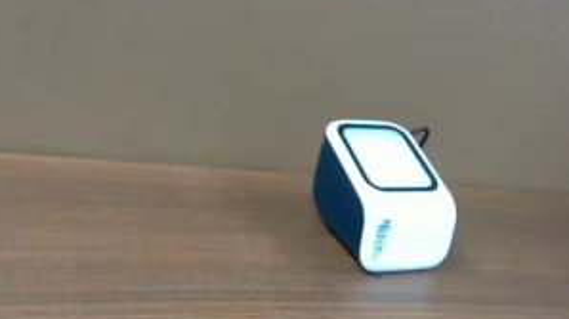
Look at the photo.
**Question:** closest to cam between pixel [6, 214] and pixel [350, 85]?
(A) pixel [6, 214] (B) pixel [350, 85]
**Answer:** A

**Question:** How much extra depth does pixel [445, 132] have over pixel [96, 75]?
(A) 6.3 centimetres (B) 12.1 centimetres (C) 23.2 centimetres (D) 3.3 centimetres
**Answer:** B

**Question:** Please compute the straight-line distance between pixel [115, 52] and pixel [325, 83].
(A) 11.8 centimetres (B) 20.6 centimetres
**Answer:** B

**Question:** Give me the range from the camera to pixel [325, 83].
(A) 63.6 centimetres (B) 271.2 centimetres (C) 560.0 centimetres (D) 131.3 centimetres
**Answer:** A

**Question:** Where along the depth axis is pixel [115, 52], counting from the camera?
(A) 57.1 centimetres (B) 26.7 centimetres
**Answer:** A

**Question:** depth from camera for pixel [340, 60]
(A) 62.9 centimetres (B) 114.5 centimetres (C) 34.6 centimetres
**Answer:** A

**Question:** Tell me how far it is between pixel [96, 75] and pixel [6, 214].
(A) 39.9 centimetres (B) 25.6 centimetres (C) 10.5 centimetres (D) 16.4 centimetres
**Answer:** D

